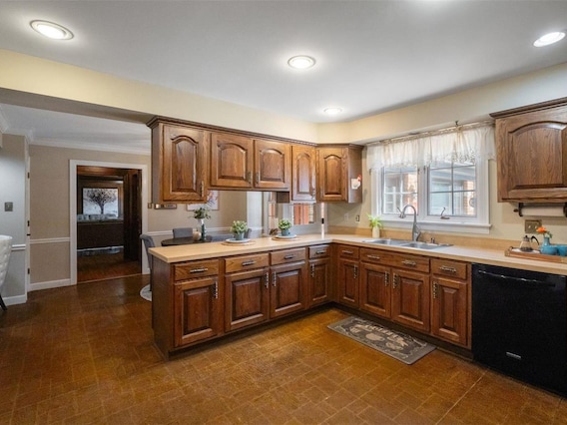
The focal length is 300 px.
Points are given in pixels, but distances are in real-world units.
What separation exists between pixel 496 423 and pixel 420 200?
7.46 ft

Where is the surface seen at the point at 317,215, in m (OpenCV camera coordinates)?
(0.53, 0.05, 4.48)

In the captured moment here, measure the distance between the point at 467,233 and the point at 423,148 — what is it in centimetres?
105

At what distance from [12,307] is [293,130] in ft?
14.1

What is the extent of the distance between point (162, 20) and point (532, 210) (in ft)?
10.5

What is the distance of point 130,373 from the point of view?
238cm

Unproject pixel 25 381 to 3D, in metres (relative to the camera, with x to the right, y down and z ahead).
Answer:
(-1.92, 1.27, 2.31)

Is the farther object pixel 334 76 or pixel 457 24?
pixel 334 76

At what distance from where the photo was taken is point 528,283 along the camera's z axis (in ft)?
6.79

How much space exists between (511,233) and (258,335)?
104 inches

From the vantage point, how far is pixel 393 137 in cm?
353

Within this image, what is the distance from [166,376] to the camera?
2.33 m

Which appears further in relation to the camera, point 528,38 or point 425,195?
point 425,195

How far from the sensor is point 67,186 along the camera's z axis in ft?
16.6

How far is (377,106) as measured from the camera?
3.26 meters

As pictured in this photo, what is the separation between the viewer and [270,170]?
352cm

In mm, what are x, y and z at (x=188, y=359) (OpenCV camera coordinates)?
(-812, 1263, 2583)

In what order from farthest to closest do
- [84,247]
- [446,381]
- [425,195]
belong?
1. [84,247]
2. [425,195]
3. [446,381]

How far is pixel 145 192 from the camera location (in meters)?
5.84

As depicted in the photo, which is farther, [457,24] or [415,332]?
[415,332]

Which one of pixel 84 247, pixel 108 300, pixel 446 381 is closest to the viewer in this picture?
pixel 446 381

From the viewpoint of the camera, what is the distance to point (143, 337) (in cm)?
303

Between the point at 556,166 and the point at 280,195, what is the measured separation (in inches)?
106
